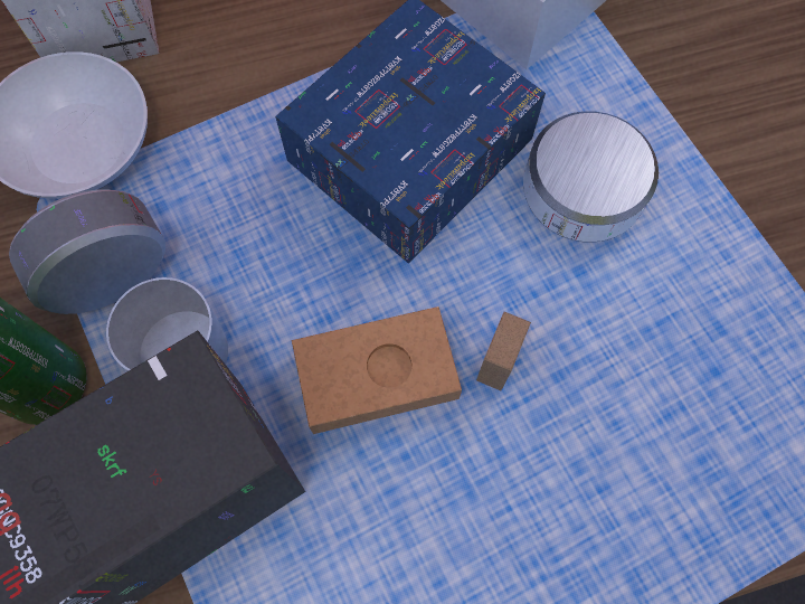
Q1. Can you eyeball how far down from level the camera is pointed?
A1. approximately 70 degrees

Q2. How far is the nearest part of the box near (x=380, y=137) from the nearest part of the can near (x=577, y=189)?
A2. approximately 0.009 m

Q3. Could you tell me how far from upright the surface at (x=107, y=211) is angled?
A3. approximately 55 degrees

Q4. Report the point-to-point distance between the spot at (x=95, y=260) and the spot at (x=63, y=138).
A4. approximately 0.147 m

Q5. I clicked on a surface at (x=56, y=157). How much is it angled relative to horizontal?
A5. approximately 0 degrees

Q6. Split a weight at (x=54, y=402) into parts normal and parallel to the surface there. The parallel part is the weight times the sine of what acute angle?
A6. approximately 90 degrees

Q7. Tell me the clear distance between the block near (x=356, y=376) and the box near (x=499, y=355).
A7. approximately 0.013 m

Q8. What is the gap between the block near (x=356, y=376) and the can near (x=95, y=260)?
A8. approximately 0.099 m

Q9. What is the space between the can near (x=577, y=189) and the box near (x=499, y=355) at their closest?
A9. approximately 0.083 m

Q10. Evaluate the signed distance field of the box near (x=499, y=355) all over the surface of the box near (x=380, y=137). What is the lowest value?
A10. approximately 0.075 m

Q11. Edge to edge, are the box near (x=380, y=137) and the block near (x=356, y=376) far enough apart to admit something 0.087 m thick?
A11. no

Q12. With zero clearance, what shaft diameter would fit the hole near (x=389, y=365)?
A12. approximately 0.028 m

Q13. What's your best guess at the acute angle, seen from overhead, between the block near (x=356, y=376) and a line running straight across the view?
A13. approximately 14 degrees

